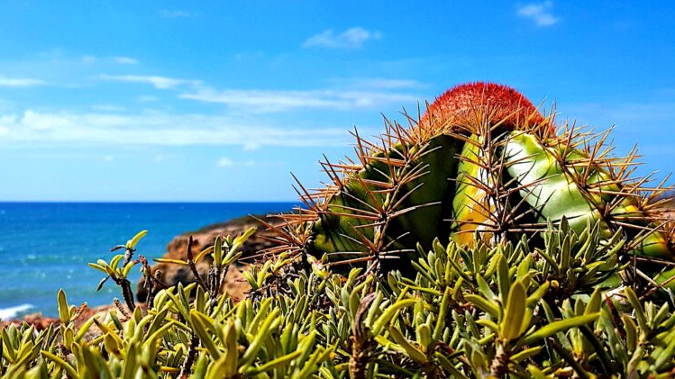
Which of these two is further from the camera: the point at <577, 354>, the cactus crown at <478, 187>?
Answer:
The cactus crown at <478, 187>
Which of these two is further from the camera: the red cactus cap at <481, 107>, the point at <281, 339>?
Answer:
The red cactus cap at <481, 107>
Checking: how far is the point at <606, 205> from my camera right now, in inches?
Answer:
18.7 in
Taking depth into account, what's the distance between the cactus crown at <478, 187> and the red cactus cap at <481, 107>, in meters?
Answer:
0.083 m
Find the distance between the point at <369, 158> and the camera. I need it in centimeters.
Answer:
55.0 cm
